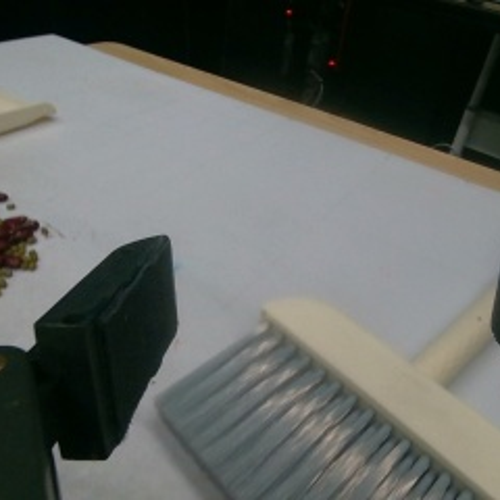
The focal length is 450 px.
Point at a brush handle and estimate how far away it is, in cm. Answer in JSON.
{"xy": [467, 336], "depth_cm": 26.6}
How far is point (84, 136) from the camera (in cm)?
40.4
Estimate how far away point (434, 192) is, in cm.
40.8
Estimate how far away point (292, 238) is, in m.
0.324
